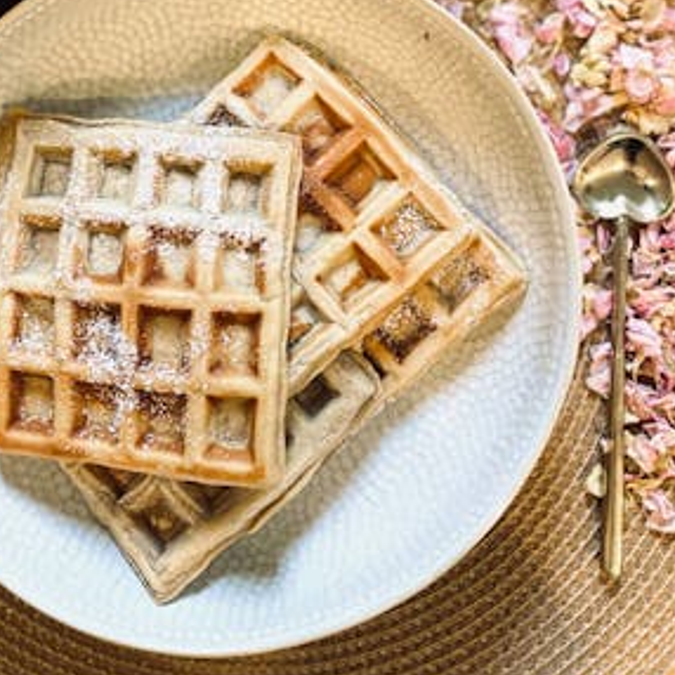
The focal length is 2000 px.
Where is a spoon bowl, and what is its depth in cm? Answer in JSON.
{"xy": [626, 180], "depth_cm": 65.8}
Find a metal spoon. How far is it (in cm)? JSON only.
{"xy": [619, 201], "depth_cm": 65.7}
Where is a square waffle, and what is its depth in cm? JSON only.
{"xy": [312, 411], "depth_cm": 63.3}
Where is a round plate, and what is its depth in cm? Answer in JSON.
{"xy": [164, 71], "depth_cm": 67.1}
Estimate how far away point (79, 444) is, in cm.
61.6
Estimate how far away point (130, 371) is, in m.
0.61
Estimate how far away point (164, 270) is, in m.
0.62
